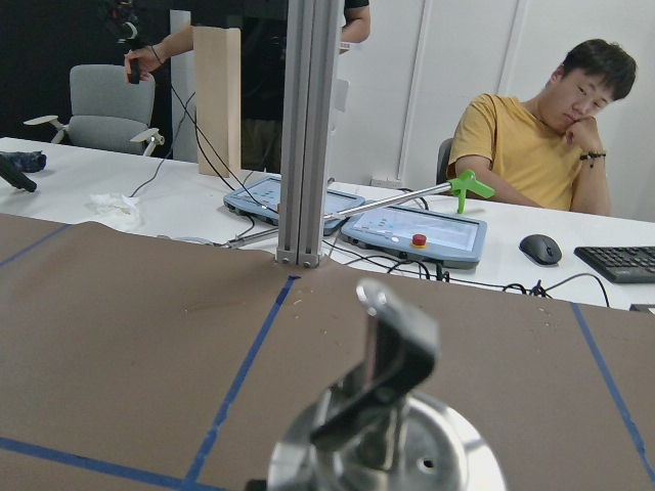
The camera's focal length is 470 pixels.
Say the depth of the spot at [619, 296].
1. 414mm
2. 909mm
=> 2.
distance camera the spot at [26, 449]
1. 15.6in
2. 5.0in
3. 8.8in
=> 1.
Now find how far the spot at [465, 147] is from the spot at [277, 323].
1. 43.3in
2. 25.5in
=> 1.
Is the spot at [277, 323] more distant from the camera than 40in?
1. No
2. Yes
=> 1.
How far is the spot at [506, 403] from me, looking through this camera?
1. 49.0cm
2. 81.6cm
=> 1.
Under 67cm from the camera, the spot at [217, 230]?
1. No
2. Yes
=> 1.
